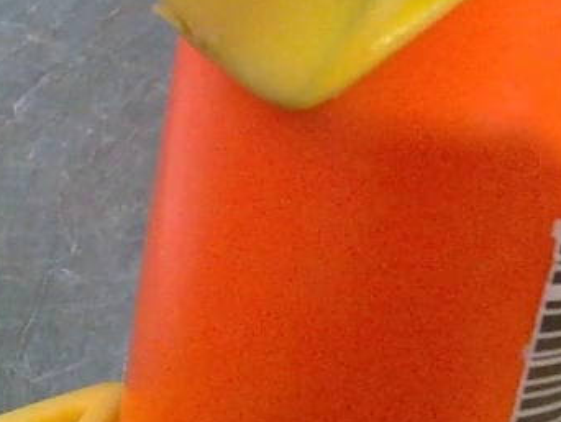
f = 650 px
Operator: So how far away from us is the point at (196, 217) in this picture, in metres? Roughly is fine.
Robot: 0.06
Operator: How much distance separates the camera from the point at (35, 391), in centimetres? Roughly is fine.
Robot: 29
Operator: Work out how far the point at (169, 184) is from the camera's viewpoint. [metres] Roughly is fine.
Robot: 0.06
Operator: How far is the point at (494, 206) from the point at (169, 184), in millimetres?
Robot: 30
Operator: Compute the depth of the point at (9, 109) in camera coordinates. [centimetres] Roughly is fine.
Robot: 39
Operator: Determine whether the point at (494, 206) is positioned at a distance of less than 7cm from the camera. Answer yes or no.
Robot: Yes
